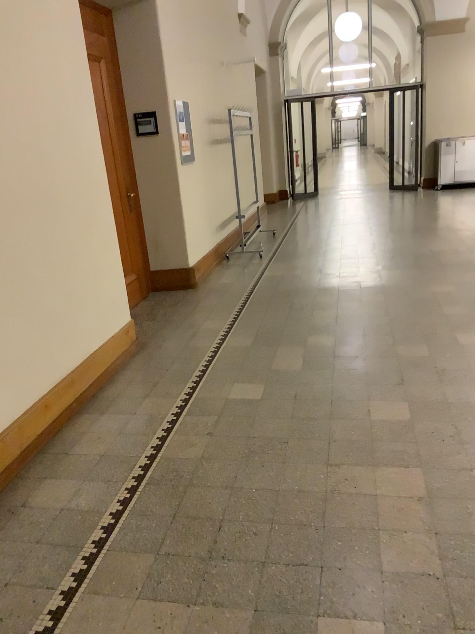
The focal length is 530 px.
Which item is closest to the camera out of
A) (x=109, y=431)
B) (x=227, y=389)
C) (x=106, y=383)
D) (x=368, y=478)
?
(x=368, y=478)

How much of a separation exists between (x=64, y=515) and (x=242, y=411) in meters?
1.08

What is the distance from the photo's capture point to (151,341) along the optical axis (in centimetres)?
404

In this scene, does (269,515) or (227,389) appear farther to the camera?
(227,389)

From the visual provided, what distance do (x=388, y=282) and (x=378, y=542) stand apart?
3327 millimetres

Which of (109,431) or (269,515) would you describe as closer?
(269,515)

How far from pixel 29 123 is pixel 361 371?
233 centimetres

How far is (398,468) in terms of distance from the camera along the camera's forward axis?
2.28 m

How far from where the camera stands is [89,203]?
11.0 ft

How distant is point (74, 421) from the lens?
9.69ft

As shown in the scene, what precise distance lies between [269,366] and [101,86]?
2.40 metres

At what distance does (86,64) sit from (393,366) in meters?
2.72

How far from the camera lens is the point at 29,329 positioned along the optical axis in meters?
2.71

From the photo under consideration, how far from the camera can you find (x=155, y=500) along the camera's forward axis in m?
2.23

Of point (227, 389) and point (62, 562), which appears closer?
point (62, 562)

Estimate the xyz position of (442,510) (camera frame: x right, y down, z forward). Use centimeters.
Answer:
(79, 76, 201)

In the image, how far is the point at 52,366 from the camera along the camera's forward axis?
2879 millimetres

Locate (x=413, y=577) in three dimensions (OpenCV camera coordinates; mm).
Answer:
(580, 876, 1731)

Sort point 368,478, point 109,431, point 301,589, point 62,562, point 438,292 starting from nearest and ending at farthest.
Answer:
point 301,589, point 62,562, point 368,478, point 109,431, point 438,292

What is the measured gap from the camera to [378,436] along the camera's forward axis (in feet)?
8.30

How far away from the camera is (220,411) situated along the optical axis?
2932 millimetres

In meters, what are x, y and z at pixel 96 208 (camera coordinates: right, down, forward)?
(-0.92, -0.67, 3.46)

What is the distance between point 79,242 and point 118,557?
6.26 ft
